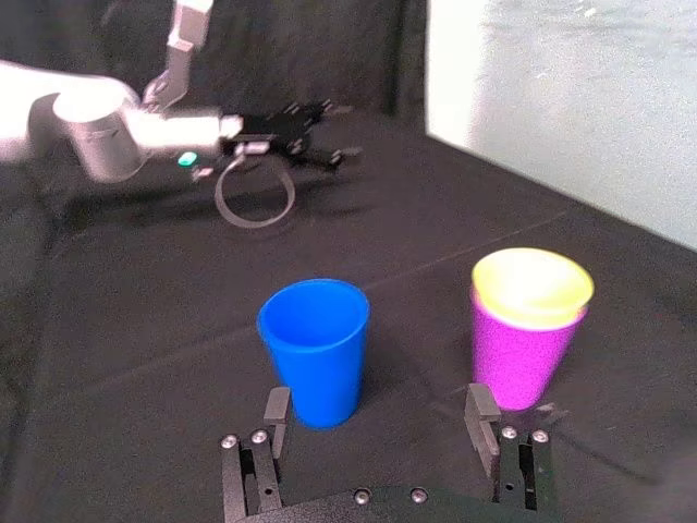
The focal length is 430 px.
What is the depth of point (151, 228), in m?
0.52
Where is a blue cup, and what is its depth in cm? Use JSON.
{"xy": [315, 349], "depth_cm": 22.7}
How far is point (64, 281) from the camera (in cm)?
43.6
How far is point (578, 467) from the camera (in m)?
0.25
